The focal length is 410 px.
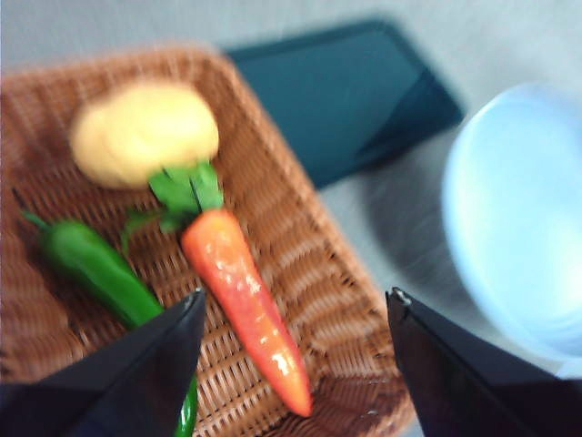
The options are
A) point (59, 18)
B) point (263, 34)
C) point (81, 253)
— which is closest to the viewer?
point (81, 253)

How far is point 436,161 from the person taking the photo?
1.376 ft

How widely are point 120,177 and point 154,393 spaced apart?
0.20 m

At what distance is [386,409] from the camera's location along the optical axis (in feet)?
0.78

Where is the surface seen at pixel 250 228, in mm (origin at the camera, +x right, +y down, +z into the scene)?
(-36, 7, 309)

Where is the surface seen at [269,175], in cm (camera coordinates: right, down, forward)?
(-2.0, -3.1, 29.4)

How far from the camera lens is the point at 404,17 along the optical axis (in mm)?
513

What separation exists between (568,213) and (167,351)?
0.40 meters

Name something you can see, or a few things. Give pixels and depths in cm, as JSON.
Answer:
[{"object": "carrot", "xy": [242, 296], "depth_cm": 25.8}]

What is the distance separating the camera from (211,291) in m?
0.28

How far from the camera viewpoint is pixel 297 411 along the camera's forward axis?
0.26m

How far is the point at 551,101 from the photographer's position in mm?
363

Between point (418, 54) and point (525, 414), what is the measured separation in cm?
48.4

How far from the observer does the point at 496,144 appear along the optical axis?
0.37 meters

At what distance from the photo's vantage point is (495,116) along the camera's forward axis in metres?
0.35

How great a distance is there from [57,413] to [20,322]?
175 mm

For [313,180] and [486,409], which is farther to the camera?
[313,180]

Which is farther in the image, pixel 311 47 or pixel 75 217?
pixel 311 47
